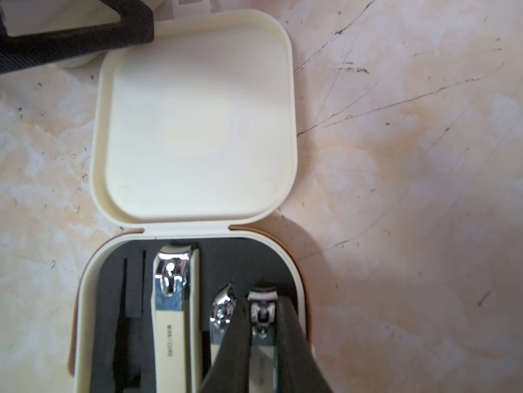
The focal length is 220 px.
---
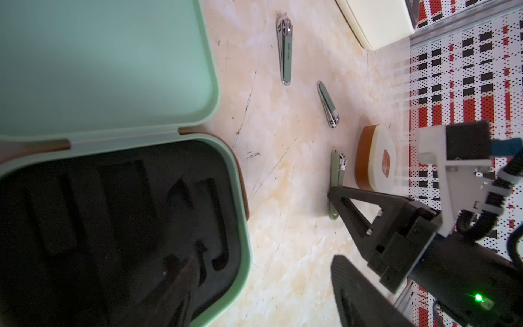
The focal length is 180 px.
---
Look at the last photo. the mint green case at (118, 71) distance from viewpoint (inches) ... 3.7
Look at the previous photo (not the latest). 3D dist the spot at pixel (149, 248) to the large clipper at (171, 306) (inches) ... 1.2
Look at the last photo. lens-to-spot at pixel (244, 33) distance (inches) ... 5.8
